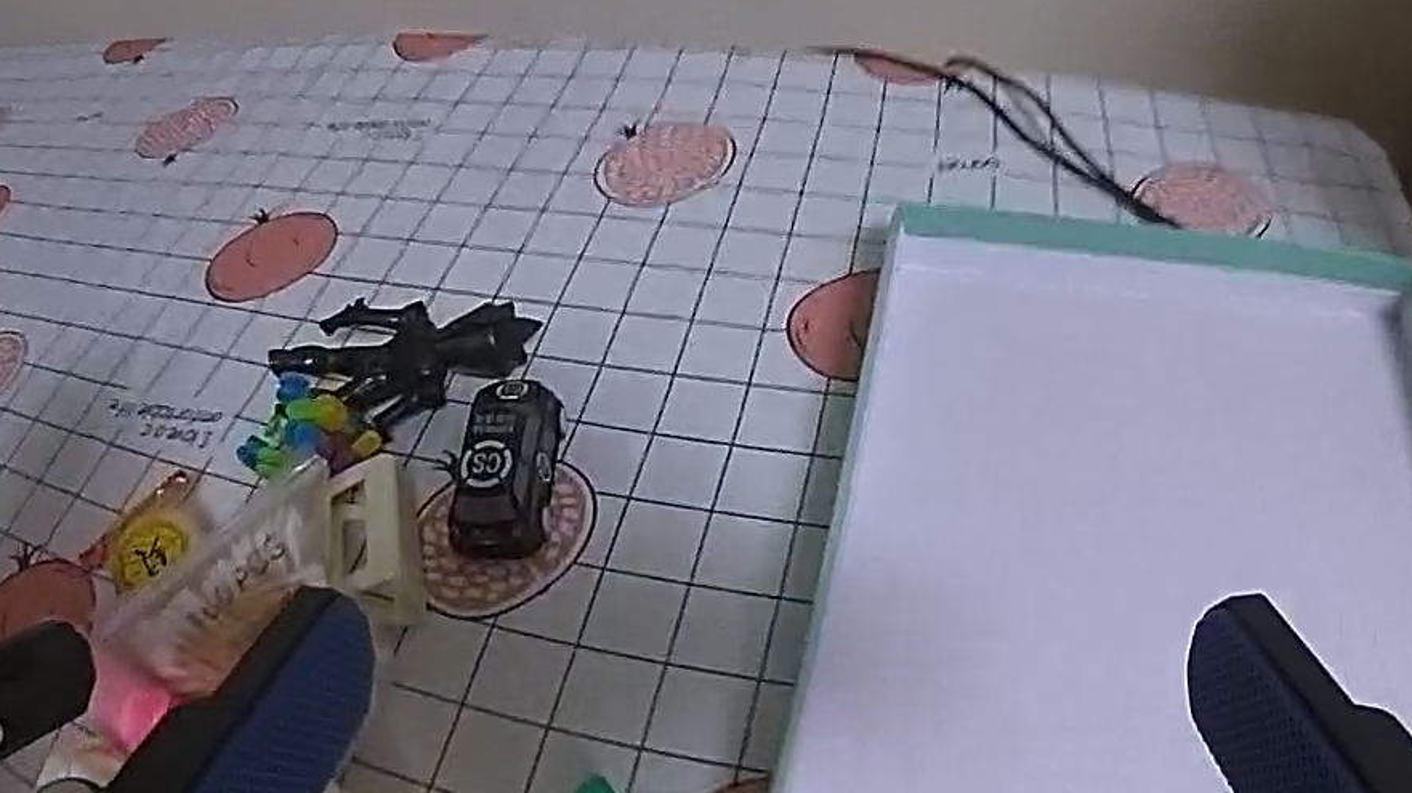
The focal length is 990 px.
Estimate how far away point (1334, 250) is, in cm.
35.7
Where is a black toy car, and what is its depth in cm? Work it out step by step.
Position in the image: (510, 447)
Edges: (457, 460), (554, 476)
Apparent size = sqrt((554 - 457)^2 + (476 - 460)^2) = 98 px
Actual size ≈ 3.3 cm
Distance from the camera = focal length * actual size / apparent size = 990 * 3.3 / 98 = 33.3 cm
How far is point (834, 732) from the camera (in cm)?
26.6
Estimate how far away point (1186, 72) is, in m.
0.566
